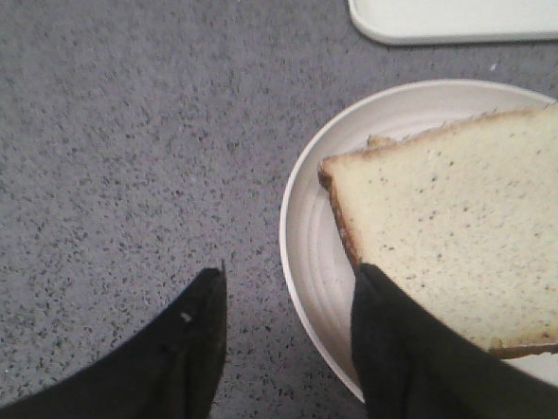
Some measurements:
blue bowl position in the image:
Not in view
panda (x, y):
Can't see any panda
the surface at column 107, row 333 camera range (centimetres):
23.0
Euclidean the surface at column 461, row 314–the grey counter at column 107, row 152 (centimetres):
21.5
